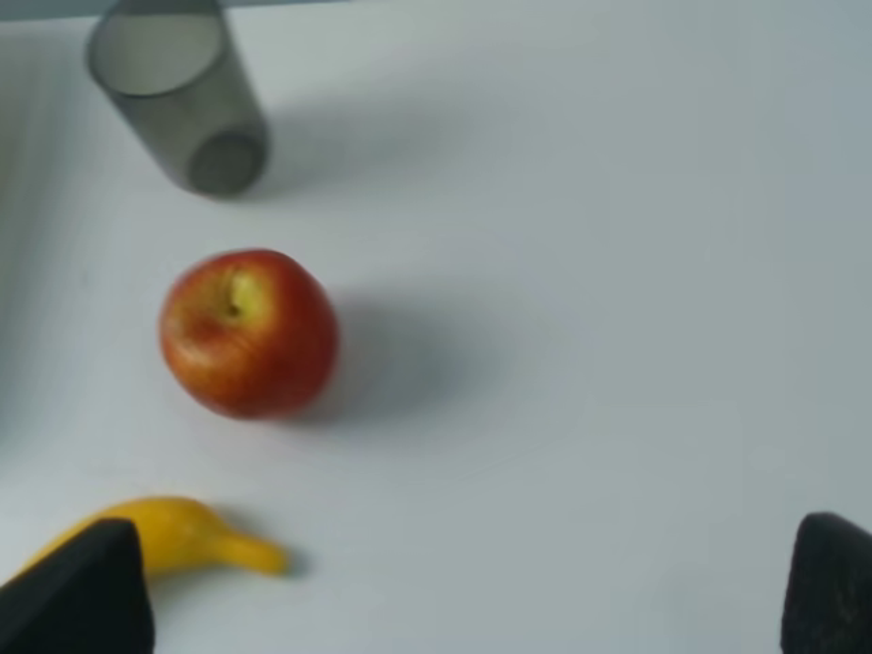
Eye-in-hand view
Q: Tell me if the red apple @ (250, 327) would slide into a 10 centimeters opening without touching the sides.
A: yes
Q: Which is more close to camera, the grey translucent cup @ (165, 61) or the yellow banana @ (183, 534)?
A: the yellow banana
